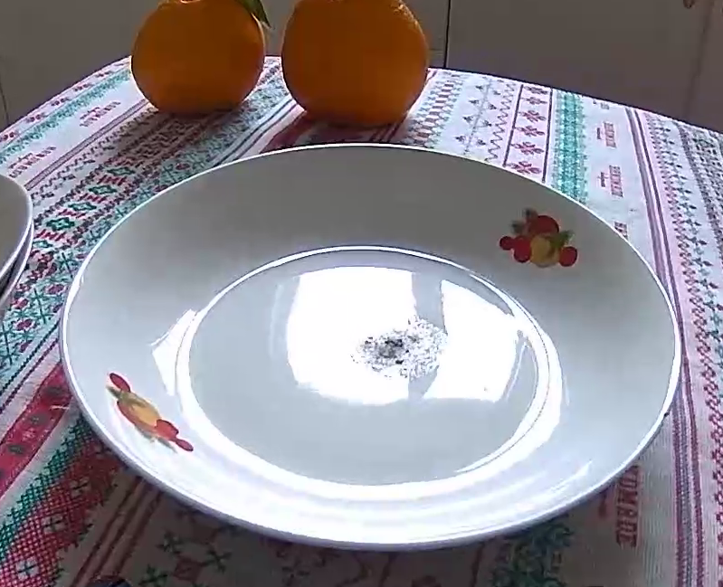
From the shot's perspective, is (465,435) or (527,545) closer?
(527,545)

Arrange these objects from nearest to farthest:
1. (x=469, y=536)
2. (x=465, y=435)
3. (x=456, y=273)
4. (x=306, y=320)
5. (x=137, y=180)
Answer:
(x=469, y=536) → (x=465, y=435) → (x=306, y=320) → (x=456, y=273) → (x=137, y=180)

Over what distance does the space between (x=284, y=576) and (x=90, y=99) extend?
1.232 ft

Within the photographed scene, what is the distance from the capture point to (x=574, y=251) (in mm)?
232

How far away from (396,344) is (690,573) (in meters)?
0.116

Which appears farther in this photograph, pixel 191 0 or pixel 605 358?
pixel 191 0

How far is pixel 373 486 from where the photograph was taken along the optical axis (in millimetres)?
172

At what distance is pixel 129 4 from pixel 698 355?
1.076m

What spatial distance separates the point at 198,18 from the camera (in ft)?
1.165

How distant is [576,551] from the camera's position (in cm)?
15.8

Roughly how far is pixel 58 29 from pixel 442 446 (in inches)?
45.87

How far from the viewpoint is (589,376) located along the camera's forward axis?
195 millimetres

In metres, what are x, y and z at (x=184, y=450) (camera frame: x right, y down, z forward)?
(-0.046, 0.039, 0.165)

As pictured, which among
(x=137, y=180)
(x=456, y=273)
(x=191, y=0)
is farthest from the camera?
(x=191, y=0)

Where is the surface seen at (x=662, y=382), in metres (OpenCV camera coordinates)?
(0.081, 0.021, 0.167)

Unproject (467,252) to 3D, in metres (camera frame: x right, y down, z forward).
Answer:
(0.040, -0.016, 0.254)

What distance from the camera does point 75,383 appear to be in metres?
0.154

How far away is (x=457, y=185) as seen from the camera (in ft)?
0.857

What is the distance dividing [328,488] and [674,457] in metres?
0.105

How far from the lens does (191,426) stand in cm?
18.1

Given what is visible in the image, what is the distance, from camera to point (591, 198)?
0.321 meters

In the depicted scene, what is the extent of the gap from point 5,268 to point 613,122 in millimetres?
372
